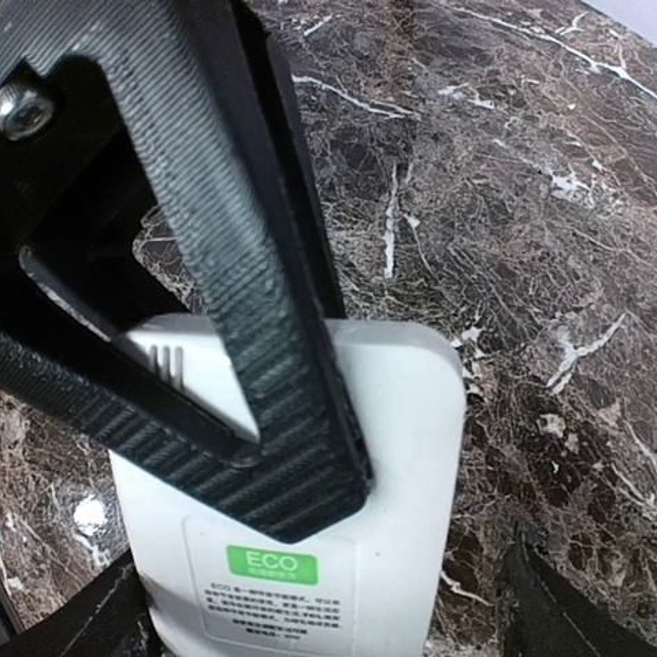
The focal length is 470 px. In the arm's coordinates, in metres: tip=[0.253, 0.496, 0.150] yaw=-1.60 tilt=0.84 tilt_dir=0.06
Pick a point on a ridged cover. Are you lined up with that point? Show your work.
Ridged cover: pixel (164, 357)
Where the gripper would land if lowered vertically: (330, 567)
Offset right in the image ~ -0.017 m
Offset up in the image ~ 0.033 m
Image right, in the arm's axes = (cos(yaw), sin(yaw)) = (cos(-1.60), sin(-1.60)) = (-0.029, -1.000)
Image up, in the arm's axes = (-sin(yaw), cos(yaw)) = (1.000, -0.029)
Move = offset right * image right + offset up * image up = -0.017 * (-0.029, -1.000) + 0.033 * (1.000, -0.029) = (0.033, 0.016) m
New position = tip + move = (0.253, 0.496) + (0.033, 0.016) = (0.286, 0.512) m
Distance to move = sqrt(0.033**2 + 0.016**2) = 0.037 m
Lined up (within 0.02 m)? 0.037 >= 0.02, so no
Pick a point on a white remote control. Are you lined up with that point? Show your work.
White remote control: pixel (371, 546)
Where the gripper would land if lowered vertically: (330, 567)
Offset right in the image ~ 0.010 m
Offset up in the image ~ 0.007 m
Image right, in the arm's axes = (cos(yaw), sin(yaw)) = (cos(-1.60), sin(-1.60)) = (-0.029, -1.000)
Image up, in the arm's axes = (-sin(yaw), cos(yaw)) = (1.000, -0.029)
Move = offset right * image right + offset up * image up = 0.010 * (-0.029, -1.000) + 0.007 * (1.000, -0.029) = (0.007, -0.010) m
New position = tip + move = (0.253, 0.496) + (0.007, -0.010) = (0.260, 0.486) m
Distance to move = sqrt(0.007**2 + (-0.010)**2) = 0.012 m
Lined up (within 0.02 m)? 0.012 < 0.02, so yes
